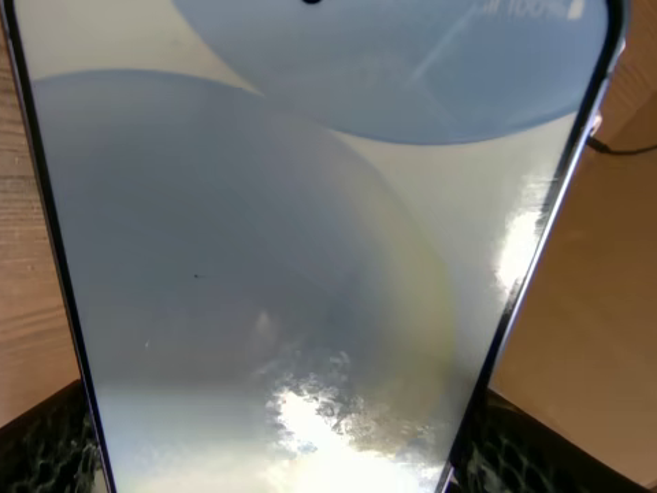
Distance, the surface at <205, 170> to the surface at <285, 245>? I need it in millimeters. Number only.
17
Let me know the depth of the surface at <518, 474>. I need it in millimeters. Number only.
77
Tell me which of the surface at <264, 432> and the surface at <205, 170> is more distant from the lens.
surface at <264, 432>
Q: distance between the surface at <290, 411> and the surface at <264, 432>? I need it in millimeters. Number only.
8
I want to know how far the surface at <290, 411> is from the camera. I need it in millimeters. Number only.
87
